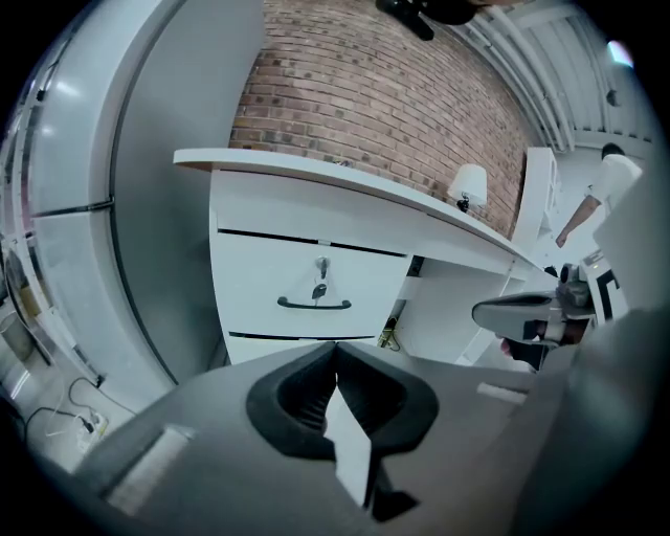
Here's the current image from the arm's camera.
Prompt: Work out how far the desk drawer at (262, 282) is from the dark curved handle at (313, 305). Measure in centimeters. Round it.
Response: ~9cm.

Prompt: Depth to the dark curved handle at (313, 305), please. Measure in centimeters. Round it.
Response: ~26cm.

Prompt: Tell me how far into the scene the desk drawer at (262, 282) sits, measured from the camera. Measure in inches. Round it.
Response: ~9in.

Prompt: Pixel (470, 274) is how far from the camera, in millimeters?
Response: ~551mm.

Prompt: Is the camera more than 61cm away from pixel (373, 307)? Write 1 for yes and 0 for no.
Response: 0

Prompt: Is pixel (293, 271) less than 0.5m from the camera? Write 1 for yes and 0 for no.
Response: 1

